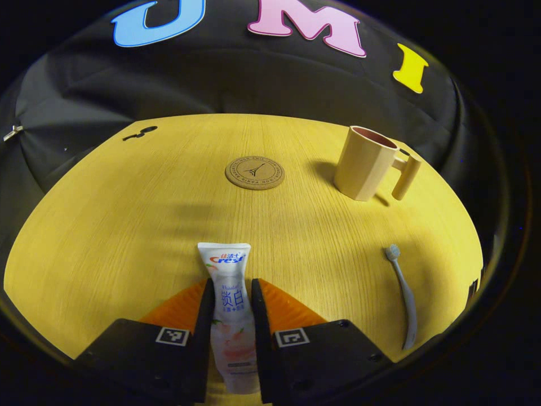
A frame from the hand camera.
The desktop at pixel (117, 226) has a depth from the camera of 174 millimetres.
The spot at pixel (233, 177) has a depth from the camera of 276 millimetres.
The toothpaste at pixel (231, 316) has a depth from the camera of 102 millimetres.
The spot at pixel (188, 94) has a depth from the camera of 427 millimetres.
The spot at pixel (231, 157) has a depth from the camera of 331 millimetres.
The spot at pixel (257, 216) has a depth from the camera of 229 millimetres.
